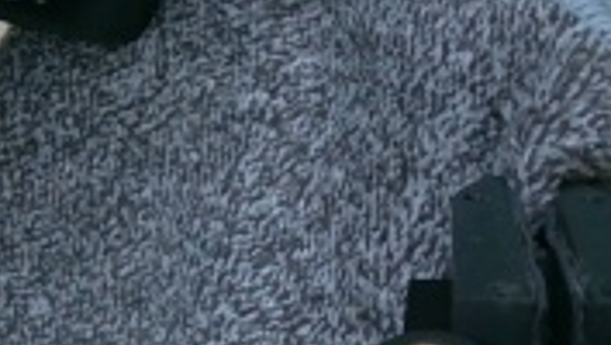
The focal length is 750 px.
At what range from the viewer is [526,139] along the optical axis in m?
0.092

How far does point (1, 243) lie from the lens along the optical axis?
0.511 feet

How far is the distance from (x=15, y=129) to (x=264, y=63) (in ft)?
0.181

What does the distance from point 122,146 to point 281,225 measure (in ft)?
0.136

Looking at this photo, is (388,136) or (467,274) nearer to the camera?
(467,274)

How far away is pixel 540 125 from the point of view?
3.58 inches

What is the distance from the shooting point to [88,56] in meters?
0.154

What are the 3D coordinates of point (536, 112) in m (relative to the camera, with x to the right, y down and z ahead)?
(0.029, -0.008, 0.091)

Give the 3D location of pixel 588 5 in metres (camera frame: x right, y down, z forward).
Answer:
(0.035, -0.021, 0.089)

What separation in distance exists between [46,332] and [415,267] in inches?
2.95

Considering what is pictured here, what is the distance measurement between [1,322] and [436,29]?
97 mm

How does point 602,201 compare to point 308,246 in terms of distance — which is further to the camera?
point 308,246

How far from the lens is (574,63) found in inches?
3.44

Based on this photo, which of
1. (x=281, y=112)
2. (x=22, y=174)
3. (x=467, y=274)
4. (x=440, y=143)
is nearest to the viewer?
(x=467, y=274)

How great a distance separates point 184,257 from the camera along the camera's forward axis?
5.19 inches

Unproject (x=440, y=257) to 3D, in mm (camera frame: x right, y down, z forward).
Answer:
(18, 11, 98)

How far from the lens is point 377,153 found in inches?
4.38

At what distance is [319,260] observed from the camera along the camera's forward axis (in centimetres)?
11.4

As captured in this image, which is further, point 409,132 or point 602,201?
point 409,132

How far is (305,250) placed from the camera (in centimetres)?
11.6

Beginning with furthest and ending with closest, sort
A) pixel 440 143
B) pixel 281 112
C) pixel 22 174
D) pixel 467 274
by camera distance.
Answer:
pixel 22 174
pixel 281 112
pixel 440 143
pixel 467 274

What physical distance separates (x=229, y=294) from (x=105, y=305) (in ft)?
0.090

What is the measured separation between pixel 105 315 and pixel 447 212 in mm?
69
